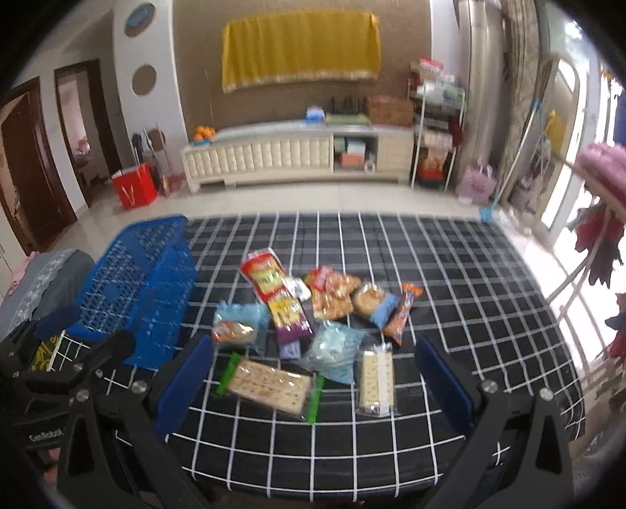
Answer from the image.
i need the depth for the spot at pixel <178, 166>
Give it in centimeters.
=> The distance between the lens and the spot at pixel <178, 166> is 188.7 centimeters.
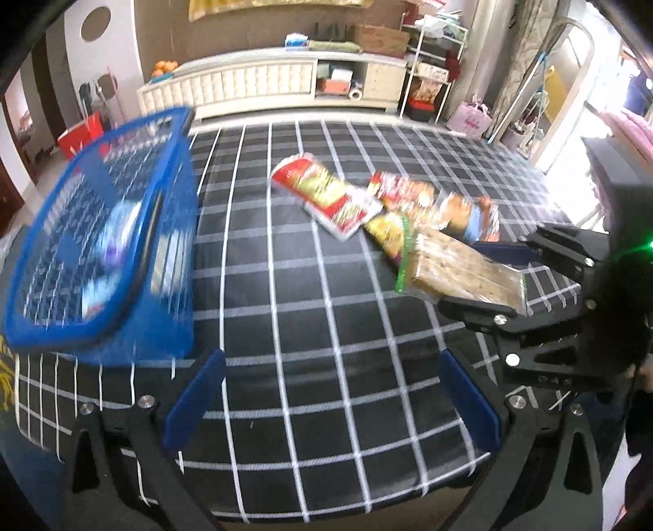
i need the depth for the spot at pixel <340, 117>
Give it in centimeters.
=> The distance between the lens and the spot at pixel <340, 117> is 134.1 centimeters.
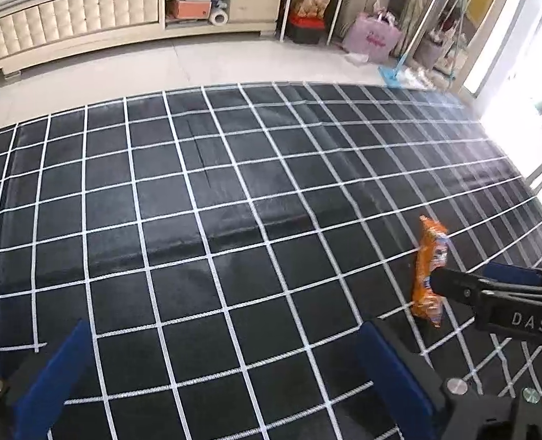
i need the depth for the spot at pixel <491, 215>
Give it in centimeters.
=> The distance between the lens and the spot at pixel <491, 215> is 36.3 centimeters.
